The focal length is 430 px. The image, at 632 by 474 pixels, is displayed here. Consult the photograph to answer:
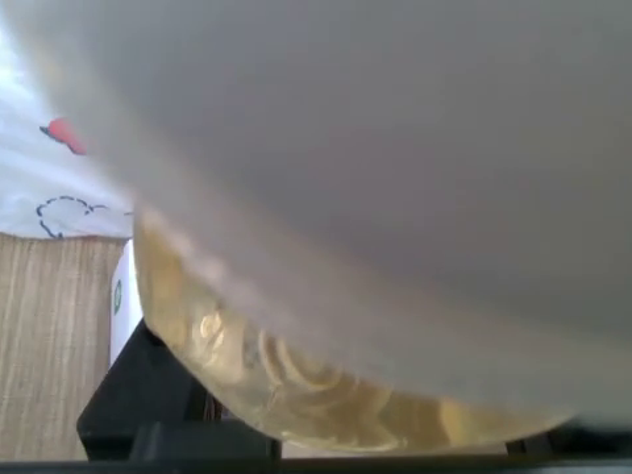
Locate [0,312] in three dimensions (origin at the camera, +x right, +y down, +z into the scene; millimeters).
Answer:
(-163, 39, 218)

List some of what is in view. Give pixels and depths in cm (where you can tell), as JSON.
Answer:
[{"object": "bag", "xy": [19, 171], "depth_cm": 23.6}, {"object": "drink bottle", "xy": [281, 382]}]

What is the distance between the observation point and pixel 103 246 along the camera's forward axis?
0.266 meters

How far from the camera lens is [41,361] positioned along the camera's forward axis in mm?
214

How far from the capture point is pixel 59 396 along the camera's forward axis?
209 millimetres

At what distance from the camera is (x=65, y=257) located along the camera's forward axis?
252 mm

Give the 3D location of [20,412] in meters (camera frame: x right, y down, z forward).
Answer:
(-0.139, 0.083, 0.198)

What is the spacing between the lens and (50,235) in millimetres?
253

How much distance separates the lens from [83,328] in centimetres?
23.2

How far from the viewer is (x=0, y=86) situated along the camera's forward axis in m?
0.216

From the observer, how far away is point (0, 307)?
8.63 inches

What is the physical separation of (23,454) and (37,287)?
8.6cm
